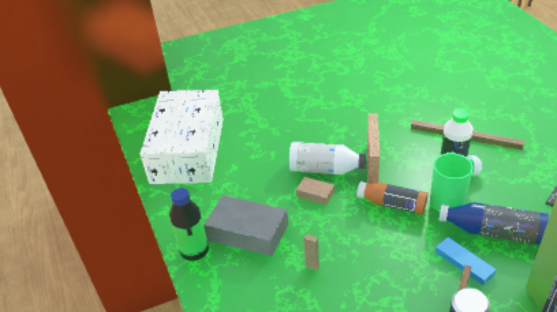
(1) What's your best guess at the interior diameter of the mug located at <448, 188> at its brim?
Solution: 6.7 cm
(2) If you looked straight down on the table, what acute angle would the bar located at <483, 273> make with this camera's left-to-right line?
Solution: 50 deg
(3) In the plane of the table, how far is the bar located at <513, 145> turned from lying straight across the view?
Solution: 22 deg
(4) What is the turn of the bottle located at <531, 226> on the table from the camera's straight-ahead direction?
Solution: 69 deg
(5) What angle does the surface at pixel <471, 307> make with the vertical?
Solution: 89 deg
